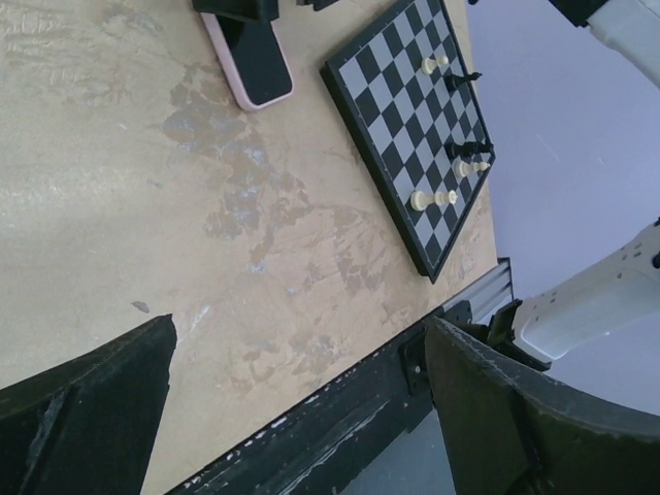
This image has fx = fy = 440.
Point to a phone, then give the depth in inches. [253, 57], 15.2 inches
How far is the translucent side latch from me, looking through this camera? I can't find the translucent side latch in this picture.
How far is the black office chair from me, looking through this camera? There isn't a black office chair in this view.
